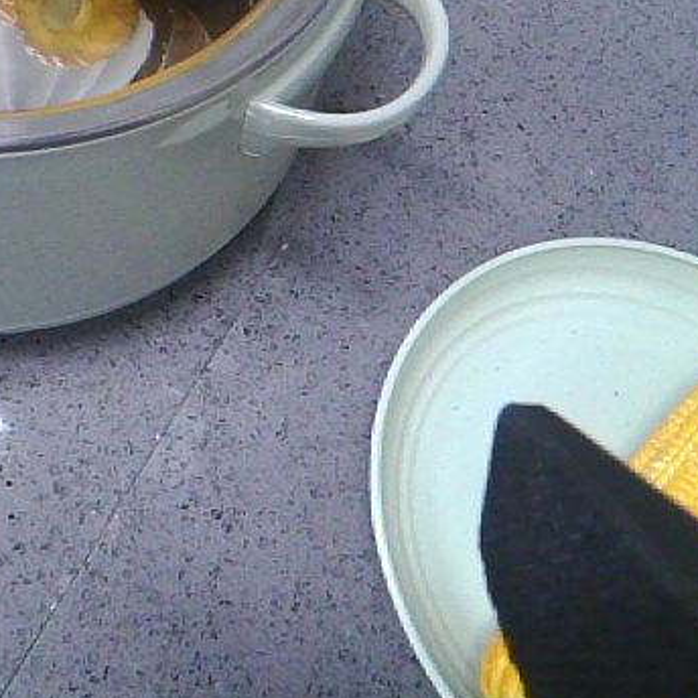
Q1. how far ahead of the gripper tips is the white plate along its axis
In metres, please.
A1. 0.235

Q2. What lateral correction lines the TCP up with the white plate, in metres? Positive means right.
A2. +0.146

